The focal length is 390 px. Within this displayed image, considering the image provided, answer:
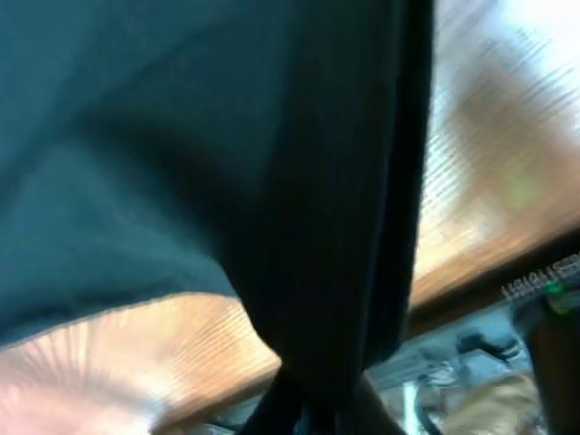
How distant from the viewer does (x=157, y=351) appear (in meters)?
0.371

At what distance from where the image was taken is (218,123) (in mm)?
178

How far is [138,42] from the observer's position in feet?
0.513

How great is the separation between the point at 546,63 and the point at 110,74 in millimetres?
170

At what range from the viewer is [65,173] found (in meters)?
0.216

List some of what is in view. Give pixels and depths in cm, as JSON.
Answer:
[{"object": "cloth", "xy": [179, 157], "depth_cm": 19.5}]

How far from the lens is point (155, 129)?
0.610 feet

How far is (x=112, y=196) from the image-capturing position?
8.71 inches

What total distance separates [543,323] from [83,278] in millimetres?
281

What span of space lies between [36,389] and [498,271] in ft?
1.940

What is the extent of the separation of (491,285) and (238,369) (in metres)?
0.261

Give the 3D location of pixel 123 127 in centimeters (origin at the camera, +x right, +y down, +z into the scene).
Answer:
(-7.7, -4.2, 18.8)

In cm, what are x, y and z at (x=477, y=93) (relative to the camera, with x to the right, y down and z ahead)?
(7.1, -4.7, 14.3)

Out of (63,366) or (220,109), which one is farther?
(63,366)

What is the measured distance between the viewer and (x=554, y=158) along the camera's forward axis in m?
0.156

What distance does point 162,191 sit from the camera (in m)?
0.212

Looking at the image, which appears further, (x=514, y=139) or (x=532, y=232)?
(x=532, y=232)

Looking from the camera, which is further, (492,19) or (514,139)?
(514,139)
